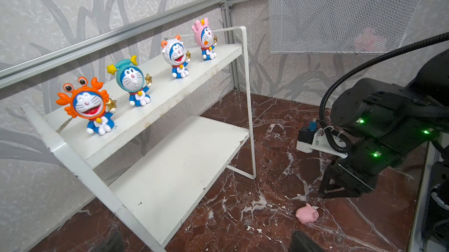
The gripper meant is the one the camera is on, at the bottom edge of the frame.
The left-right offset of the pig at x=307, y=214 with respect to the end effector is 22 cm right.
Counting only the direction the gripper points, the pink-hooded figurine at x=205, y=38 is ahead of the jaw tips by 23 cm.
The distance from the camera to the pig at x=307, y=214 is 37 cm.
